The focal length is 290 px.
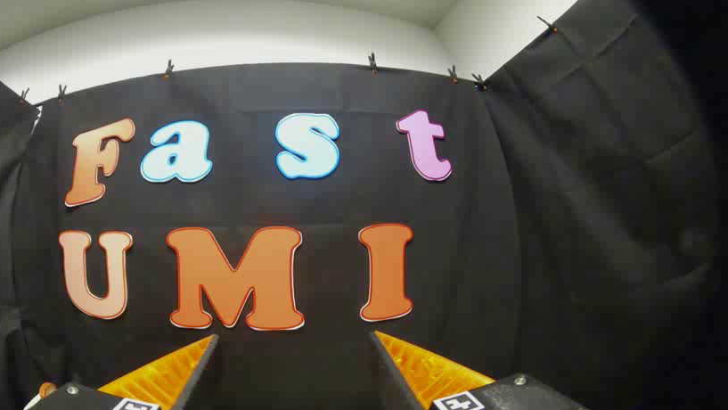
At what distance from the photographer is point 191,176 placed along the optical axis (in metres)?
0.72

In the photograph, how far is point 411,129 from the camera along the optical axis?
95.9 cm

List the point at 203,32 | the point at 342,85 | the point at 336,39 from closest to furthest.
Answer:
the point at 342,85 < the point at 203,32 < the point at 336,39

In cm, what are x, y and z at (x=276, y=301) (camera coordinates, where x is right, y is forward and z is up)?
(-20.9, 66.9, -27.9)

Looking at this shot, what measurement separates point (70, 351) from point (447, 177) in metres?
1.41

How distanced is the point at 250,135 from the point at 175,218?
362 mm

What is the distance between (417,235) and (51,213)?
119.9 cm

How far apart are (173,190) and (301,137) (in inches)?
16.52

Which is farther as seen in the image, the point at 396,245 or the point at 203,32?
the point at 203,32

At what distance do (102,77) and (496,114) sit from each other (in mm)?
1970

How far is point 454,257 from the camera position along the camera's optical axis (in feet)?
2.80

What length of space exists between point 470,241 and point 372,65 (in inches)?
32.32

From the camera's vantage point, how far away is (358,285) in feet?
2.43

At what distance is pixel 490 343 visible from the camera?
80.9 cm

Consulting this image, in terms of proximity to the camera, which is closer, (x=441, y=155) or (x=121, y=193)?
(x=121, y=193)

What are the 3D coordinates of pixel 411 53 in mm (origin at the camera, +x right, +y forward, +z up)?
(432, 1934, 1309)

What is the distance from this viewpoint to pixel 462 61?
2059 mm

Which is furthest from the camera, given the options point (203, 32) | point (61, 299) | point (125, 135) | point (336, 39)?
point (336, 39)

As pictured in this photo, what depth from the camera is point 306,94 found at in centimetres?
91.4

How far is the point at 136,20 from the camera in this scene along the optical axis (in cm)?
114.8

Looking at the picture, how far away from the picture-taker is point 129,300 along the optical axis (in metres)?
0.56

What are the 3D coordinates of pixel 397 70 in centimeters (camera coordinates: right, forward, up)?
(16.7, 106.8, 61.5)

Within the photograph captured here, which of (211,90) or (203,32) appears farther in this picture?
(203,32)
